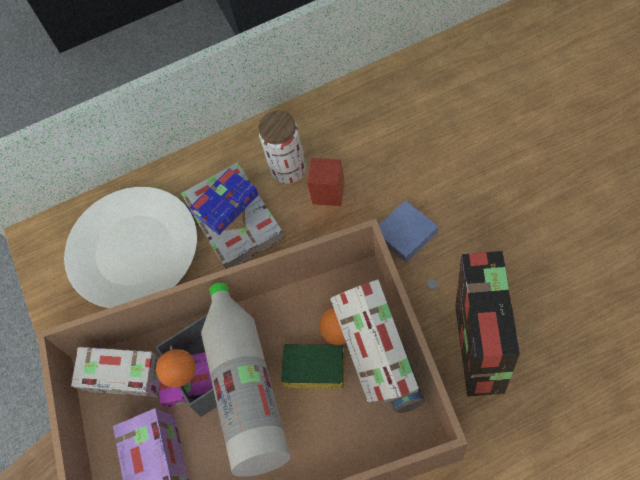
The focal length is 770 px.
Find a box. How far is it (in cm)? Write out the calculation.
Pixel: (374, 342)
Endpoints: (354, 288), (393, 397)
Size in the image = √((393 − 354)² + (397 − 288)²) = 116 px
Physical size ≈ 17.6 cm
Depth = focal length × physical size ÷ size in the image = 770 × 17.6 ÷ 116 = 116.8 cm
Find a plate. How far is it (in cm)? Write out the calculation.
Pixel: (130, 246)
Endpoints: (65, 266), (194, 222)
Size in the image = √((194 − 65)² + (266 − 222)²) = 136 px
Physical size ≈ 25.5 cm
Depth = focal length × physical size ÷ size in the image = 770 × 25.5 ÷ 136 = 144.4 cm
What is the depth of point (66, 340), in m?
1.310
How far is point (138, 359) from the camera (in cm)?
125.4
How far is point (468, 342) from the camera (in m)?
1.166
